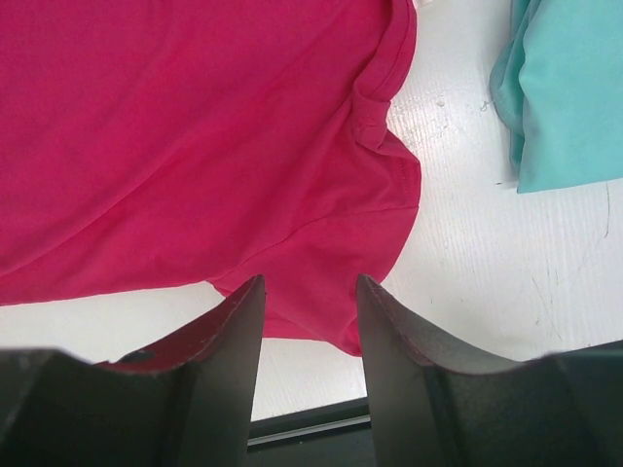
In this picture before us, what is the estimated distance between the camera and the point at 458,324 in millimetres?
362

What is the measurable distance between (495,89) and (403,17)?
3.48 inches

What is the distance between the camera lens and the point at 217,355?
0.078 metres

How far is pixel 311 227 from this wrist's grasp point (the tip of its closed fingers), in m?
0.185

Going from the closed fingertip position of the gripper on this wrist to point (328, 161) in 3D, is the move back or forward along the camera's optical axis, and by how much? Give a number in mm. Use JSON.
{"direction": "forward", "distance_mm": 166}

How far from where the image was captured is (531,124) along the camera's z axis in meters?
0.272

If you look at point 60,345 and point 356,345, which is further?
point 60,345

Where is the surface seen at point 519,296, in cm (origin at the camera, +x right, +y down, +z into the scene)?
(19.2, 5.3, 35.0)

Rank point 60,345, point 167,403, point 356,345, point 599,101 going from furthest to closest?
point 60,345, point 356,345, point 599,101, point 167,403

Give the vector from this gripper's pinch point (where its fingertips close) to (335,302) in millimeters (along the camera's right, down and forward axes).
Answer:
(21, 37, 179)

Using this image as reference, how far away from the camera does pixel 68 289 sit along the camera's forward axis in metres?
0.363

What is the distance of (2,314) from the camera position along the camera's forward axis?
0.383 metres

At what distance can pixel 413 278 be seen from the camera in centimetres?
35.1

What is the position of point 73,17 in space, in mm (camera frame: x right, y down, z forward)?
(-187, -173, 293)

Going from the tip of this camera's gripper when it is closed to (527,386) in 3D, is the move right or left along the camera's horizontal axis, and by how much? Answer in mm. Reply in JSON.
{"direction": "right", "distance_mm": 23}

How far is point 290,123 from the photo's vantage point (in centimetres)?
30.9

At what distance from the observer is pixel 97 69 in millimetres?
305

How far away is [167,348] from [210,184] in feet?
0.876

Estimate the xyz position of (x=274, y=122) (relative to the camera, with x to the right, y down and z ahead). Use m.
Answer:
(-0.031, -0.095, 0.310)

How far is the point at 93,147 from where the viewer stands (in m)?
0.324

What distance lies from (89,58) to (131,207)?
0.405ft

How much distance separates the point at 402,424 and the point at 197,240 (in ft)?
0.963

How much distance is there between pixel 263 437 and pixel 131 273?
22.9 centimetres

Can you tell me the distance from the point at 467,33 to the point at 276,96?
0.154 m

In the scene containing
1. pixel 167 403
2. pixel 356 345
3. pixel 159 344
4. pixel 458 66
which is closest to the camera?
pixel 167 403

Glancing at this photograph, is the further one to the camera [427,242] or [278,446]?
[278,446]

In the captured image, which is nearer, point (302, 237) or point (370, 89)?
point (370, 89)
